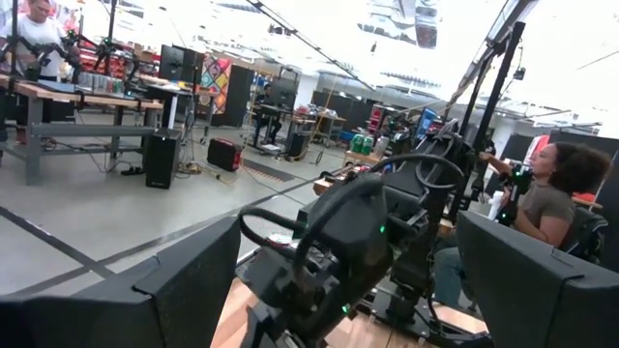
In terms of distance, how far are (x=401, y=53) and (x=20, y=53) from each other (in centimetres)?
481.4

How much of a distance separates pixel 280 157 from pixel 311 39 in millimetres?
2116

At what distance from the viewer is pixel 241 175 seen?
14.901 ft

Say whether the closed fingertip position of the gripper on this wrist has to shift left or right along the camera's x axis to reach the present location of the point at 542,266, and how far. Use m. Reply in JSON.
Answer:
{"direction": "right", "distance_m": 0.040}

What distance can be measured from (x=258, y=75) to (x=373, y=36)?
208.8 cm

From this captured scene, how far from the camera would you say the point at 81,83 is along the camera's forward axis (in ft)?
10.013

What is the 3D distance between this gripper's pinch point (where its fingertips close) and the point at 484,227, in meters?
0.045

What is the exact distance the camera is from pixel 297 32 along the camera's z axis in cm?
528.3

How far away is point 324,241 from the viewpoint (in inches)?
10.06

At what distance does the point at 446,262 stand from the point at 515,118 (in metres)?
4.381

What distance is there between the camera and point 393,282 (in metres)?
0.684

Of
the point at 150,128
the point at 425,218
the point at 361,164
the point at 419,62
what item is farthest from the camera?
the point at 419,62

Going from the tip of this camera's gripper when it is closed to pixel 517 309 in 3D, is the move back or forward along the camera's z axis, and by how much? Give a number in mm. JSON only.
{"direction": "back", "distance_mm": 34}

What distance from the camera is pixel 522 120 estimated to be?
4821 millimetres

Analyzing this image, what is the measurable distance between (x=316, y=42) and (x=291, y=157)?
6.669ft

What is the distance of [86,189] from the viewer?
9.552ft

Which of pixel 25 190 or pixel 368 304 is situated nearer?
pixel 368 304

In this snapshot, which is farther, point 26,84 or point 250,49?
point 250,49

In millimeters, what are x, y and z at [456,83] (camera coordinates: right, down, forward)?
(2388, -1526, 5110)

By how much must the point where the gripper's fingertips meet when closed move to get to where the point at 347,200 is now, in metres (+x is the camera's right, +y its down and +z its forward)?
(0.021, 0.001, 0.156)

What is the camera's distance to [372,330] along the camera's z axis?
0.653 meters

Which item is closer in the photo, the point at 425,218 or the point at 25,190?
the point at 425,218

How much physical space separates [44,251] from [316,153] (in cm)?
466.2

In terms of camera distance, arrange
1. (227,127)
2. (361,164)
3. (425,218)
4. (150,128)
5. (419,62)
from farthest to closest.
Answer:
1. (227,127)
2. (419,62)
3. (150,128)
4. (361,164)
5. (425,218)

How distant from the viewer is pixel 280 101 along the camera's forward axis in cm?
560.1

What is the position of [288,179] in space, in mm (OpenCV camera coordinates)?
(-348, 42, 4803)

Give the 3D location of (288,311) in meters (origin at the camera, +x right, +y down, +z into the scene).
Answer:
(-0.020, 0.118, 0.272)
